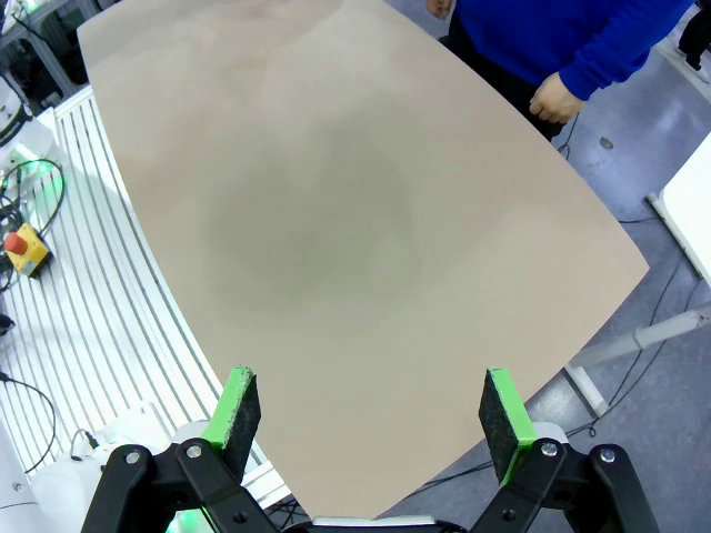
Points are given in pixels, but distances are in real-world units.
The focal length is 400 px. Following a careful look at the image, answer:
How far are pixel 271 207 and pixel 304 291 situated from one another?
12.8 centimetres

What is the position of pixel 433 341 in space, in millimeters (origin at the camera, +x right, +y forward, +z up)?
(93, 471, -79)

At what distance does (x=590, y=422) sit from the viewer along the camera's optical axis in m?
1.238

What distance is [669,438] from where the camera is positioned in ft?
3.941

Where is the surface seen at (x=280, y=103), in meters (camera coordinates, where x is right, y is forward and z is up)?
(-0.119, 0.589, 0.271)

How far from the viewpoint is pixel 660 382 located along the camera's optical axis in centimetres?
128.0

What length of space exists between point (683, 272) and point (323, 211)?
72.72 inches

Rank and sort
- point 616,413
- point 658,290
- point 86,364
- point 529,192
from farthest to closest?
point 658,290 → point 616,413 → point 86,364 → point 529,192

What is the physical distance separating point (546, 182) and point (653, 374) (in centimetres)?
131.0

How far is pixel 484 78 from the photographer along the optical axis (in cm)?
84.5

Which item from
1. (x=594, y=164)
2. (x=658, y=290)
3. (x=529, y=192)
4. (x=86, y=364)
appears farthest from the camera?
(x=594, y=164)

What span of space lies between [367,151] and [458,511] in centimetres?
120.2

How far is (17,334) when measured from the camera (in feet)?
1.951

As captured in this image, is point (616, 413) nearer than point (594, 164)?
Yes

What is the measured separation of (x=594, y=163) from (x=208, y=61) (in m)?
1.749

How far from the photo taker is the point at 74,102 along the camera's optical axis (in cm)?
79.4

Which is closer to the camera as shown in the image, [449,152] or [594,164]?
[449,152]

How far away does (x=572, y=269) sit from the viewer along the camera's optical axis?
19.92 inches

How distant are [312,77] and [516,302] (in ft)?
1.553

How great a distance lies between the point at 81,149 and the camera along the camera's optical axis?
739mm

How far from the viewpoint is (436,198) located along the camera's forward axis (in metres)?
0.536

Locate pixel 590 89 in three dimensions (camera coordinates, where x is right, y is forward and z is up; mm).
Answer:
(446, 616, 354)

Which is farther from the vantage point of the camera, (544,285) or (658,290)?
(658,290)
